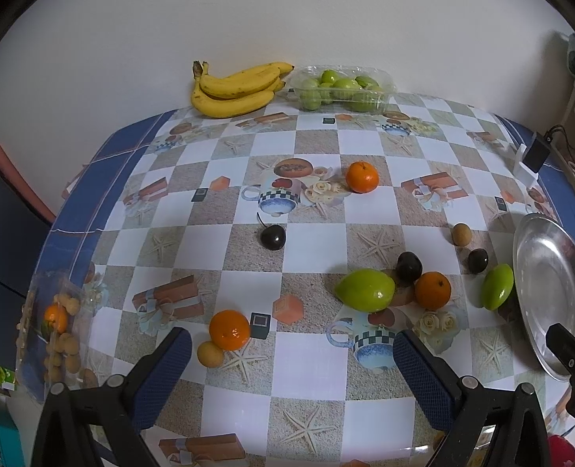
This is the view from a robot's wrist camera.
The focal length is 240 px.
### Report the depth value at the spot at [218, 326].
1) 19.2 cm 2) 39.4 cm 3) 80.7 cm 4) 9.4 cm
1) 19.2 cm

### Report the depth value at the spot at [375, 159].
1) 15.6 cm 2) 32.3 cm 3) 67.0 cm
2) 32.3 cm

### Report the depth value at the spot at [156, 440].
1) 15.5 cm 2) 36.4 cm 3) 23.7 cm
1) 15.5 cm

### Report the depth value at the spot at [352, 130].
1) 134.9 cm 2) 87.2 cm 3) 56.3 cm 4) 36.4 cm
4) 36.4 cm

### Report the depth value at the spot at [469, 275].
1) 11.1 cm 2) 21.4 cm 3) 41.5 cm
2) 21.4 cm

